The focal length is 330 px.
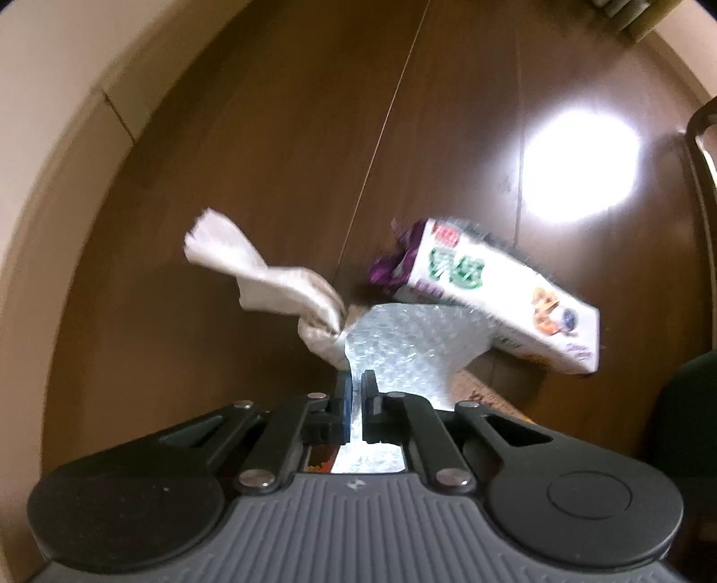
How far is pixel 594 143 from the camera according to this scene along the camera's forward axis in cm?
30.4

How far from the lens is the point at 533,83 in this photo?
30.2cm

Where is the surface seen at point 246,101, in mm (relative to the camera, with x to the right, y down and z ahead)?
(-98, -175, 246)

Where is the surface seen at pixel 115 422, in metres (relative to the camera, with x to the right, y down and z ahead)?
(-0.189, 0.095, 0.197)

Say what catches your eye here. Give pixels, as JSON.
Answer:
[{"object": "twisted white tissue", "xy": [269, 282]}, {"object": "silvery bubble wrap sheet", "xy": [412, 350]}, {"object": "cream skirting board", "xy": [67, 147]}]

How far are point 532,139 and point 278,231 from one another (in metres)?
0.269

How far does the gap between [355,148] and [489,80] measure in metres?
0.190

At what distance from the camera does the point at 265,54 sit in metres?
0.256

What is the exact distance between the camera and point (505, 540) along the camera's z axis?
0.139 ft

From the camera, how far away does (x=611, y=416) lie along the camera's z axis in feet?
0.855

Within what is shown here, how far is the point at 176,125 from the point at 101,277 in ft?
0.472

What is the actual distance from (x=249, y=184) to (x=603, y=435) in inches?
16.15

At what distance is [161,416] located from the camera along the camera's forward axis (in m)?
0.205

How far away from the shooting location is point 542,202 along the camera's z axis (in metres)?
0.274

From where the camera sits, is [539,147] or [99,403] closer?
[99,403]

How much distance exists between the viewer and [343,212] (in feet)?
0.803

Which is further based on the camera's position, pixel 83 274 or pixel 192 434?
pixel 83 274
